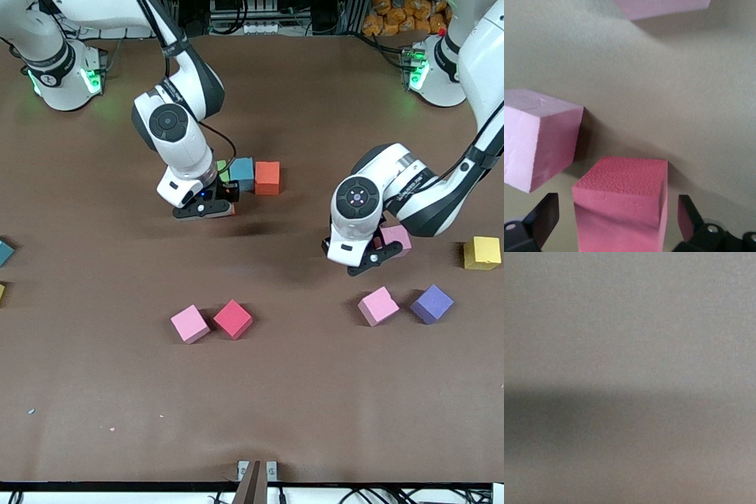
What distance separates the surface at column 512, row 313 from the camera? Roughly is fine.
The surface at column 512, row 313 lies at roughly 208 millimetres from the camera.
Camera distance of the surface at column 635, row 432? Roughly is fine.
The depth at the surface at column 635, row 432 is 196 millimetres.
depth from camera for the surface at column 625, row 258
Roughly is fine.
From where the picture was taken, the surface at column 625, row 258 is about 193 millimetres away.
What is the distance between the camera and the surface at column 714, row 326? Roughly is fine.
The distance between the lens and the surface at column 714, row 326 is 184 millimetres.
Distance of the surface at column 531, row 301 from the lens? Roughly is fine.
Looking through the camera, the surface at column 531, row 301 is about 205 millimetres away.
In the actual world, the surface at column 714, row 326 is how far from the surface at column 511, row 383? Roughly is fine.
The distance of the surface at column 714, row 326 from the surface at column 511, row 383 is about 97 millimetres.
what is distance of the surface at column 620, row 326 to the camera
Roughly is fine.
The surface at column 620, row 326 sits 195 millimetres from the camera.
